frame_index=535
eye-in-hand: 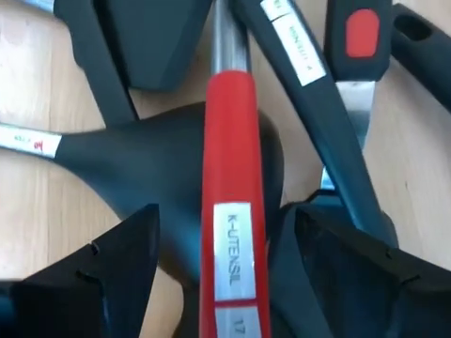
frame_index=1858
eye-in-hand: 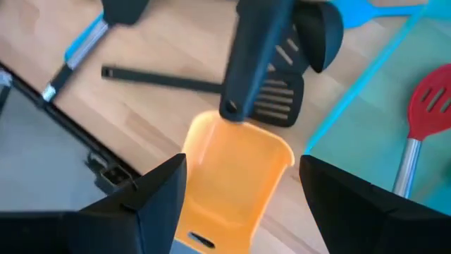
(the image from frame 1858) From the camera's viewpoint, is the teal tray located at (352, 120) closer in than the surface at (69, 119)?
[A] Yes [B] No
A
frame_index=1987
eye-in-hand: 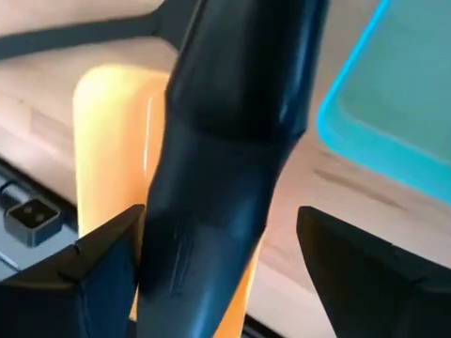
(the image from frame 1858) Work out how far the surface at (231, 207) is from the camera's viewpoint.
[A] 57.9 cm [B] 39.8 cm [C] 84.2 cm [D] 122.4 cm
B
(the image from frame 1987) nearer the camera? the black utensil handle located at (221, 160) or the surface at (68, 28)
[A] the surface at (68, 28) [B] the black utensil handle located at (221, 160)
B
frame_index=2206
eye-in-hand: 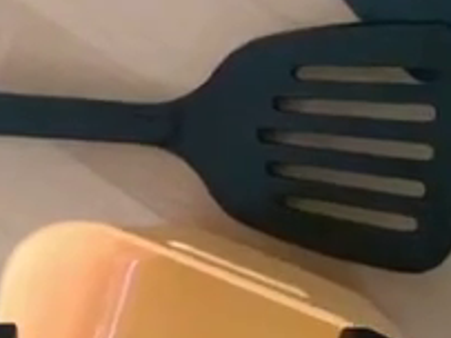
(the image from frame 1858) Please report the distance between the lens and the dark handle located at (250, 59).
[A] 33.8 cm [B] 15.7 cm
B
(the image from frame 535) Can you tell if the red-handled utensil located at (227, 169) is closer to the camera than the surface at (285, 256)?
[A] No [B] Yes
B
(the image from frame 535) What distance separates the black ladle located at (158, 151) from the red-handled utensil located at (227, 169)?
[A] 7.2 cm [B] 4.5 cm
B
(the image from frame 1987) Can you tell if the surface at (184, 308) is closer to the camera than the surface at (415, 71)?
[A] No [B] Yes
B
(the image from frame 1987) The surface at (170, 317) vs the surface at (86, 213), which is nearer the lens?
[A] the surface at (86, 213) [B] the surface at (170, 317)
B
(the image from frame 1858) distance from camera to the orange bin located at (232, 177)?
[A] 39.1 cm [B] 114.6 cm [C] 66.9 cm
A
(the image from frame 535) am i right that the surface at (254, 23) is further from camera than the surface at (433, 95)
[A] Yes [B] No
B
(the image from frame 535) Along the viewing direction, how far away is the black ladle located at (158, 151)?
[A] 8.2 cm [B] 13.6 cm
B
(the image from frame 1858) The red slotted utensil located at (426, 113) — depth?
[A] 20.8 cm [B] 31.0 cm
B
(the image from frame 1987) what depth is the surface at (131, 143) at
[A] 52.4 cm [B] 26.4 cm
B
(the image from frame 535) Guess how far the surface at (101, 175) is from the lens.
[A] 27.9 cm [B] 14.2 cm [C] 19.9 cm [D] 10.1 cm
B
